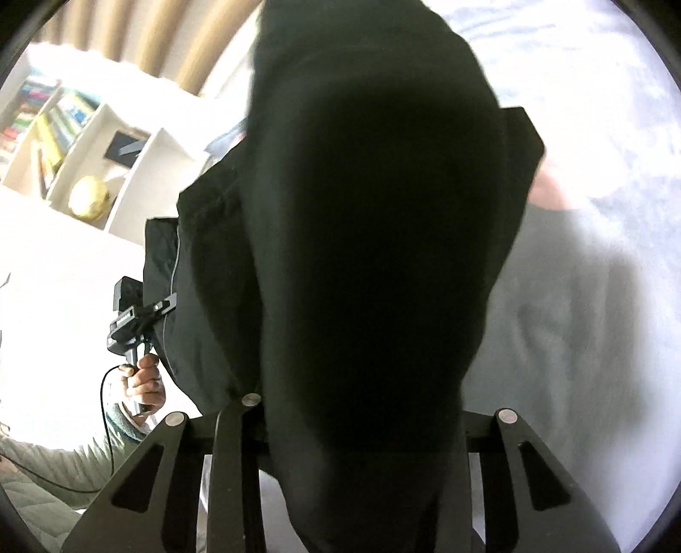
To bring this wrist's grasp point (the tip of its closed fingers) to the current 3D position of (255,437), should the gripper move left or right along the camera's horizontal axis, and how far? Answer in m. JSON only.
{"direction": "left", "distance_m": 0.028}

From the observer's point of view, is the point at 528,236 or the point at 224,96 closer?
the point at 528,236

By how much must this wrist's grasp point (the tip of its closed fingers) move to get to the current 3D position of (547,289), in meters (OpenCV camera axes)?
(0.136, -0.030, 0.002)

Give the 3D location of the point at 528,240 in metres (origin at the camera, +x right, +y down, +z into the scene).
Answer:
(0.134, -0.028, 0.149)

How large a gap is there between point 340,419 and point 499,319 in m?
0.143

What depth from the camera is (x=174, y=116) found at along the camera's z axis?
73.5 cm

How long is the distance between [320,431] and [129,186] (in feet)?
4.323

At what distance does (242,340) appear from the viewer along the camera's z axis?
0.481 ft

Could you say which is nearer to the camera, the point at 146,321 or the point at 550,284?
the point at 550,284

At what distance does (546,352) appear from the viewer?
12.2 centimetres

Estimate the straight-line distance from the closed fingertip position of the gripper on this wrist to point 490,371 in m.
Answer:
0.105

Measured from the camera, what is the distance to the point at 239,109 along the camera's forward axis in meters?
0.724

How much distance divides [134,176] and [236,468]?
4.374ft

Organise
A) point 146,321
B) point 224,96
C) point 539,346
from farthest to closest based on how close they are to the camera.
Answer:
1. point 224,96
2. point 146,321
3. point 539,346

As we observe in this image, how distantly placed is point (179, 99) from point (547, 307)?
1.111 meters

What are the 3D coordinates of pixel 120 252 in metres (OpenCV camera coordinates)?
(-0.873, -0.106, 0.757)

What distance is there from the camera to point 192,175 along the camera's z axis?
1086 mm

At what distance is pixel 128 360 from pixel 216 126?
91.3 cm

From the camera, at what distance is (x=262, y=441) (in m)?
0.069

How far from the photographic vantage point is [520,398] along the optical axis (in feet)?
0.410

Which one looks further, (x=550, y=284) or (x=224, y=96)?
(x=224, y=96)

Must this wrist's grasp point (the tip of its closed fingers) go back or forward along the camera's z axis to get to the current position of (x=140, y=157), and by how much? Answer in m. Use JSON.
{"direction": "forward", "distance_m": 0.655}

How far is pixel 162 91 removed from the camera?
582mm

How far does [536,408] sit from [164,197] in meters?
1.389

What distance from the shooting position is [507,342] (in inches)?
5.68

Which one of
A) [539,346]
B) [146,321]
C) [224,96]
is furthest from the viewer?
[224,96]

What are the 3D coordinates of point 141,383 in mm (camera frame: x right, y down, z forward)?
(-290, 153, 276)
